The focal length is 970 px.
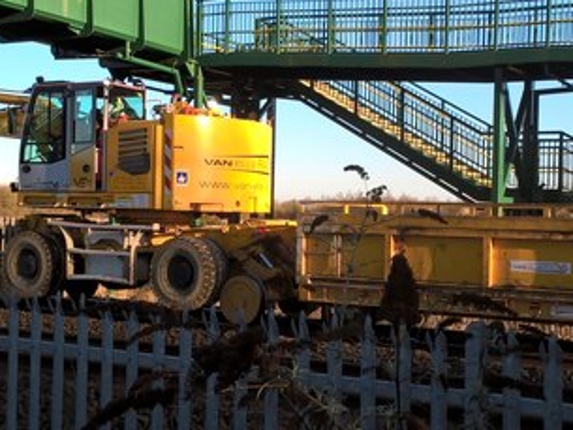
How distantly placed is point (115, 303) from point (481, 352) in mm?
11586

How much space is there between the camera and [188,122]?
584 inches

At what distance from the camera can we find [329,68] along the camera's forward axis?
22.4 metres

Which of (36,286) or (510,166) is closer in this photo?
(36,286)

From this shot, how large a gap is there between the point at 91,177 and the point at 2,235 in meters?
8.37

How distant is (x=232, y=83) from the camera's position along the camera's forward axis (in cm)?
2541

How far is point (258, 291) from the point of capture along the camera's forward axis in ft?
43.3

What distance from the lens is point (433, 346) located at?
4.05 meters

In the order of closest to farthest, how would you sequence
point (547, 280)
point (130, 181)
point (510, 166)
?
point (547, 280) → point (130, 181) → point (510, 166)

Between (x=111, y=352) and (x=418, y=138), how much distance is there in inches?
747

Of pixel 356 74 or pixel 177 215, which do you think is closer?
pixel 177 215

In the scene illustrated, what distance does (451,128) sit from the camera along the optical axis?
23.0 metres

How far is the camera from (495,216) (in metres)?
11.4

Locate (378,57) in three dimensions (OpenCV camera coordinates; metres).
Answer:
(2.07, -3.54, 21.76)

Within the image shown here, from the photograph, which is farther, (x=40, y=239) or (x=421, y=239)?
(x=40, y=239)

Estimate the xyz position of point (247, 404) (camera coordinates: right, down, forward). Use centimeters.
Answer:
(-17, 83, 427)

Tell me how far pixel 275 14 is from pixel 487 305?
21.2 metres

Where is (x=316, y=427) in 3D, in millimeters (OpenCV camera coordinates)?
(88, 620, 2843)

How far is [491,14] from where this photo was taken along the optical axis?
2070cm

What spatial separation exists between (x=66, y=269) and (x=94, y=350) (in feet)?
35.3

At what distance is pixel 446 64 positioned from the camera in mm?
21099

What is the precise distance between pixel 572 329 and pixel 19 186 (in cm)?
929

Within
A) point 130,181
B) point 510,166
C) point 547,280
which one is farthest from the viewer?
point 510,166
